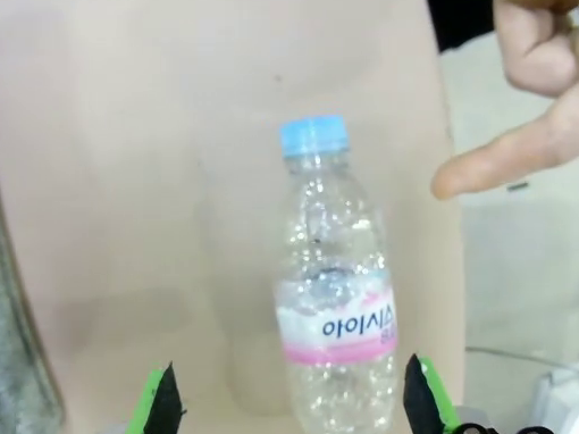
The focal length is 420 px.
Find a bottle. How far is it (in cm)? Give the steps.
Pixel: (334, 295)
Opposite edges: (275, 291), (388, 273)
Size in the image = √((388 − 275)² + (291 − 273)²) = 114 px
True size ≈ 5.4 cm
Distance from the camera = focal length × true size ÷ size in the image = 420 × 5.4 ÷ 114 = 19.9 cm
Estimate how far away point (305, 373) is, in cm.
19.5
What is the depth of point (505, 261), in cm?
110.7
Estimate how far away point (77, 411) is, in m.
0.241
